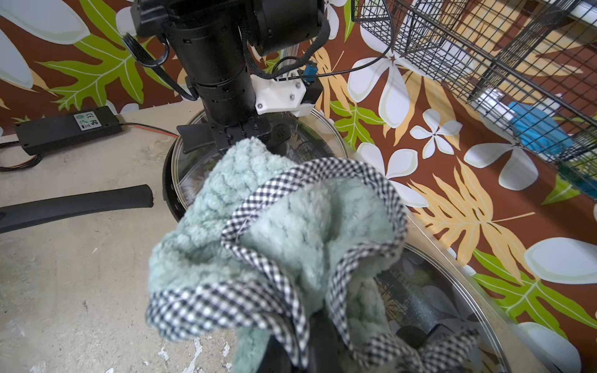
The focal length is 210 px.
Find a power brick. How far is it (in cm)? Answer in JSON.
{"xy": [67, 129], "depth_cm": 39.2}
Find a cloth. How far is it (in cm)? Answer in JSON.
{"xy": [284, 232], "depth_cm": 7.8}
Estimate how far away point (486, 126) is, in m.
0.37
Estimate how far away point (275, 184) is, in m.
0.08
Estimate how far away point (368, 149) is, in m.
0.59
